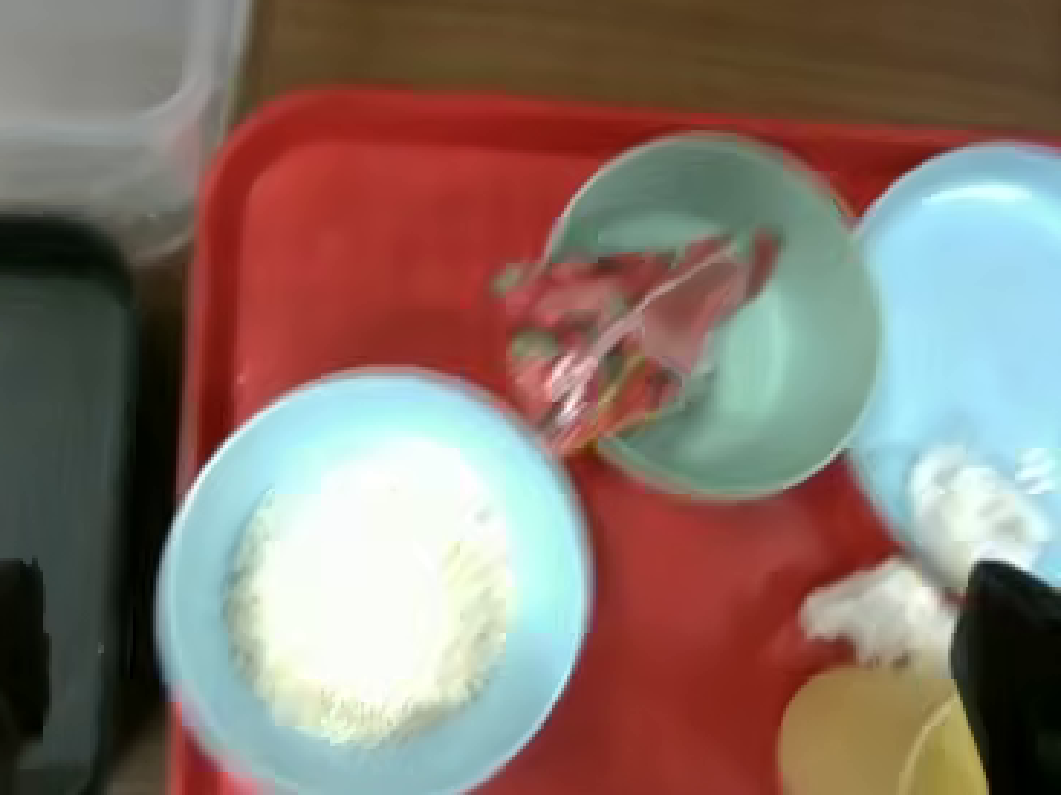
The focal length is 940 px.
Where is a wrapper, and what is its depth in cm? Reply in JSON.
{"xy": [637, 319], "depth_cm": 30.0}
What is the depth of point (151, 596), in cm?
29.1
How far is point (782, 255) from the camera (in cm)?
33.9
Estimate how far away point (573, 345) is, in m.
0.286
